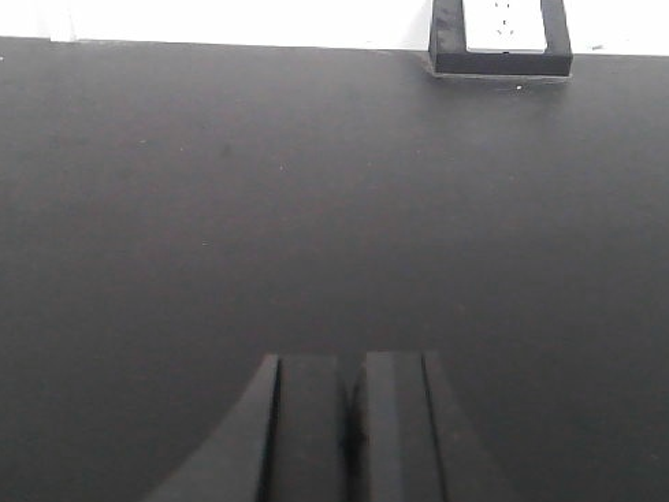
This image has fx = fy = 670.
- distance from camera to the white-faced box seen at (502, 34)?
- 723 mm.
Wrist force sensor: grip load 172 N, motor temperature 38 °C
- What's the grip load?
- The grip load reads 172 N.
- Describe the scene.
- A dark, mostly empty surface with a few pale specks fills most of the view. A black box with a white socket panel sits at the back, toward the right, in front of a bright white background. Dark gripper fingers reach in from the bottom edge.
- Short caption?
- Gripper over a bare dark tabletop
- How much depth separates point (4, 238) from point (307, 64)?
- 311 mm.
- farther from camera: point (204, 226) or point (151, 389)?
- Point (204, 226).
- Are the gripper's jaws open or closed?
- Closed, or very nearly so
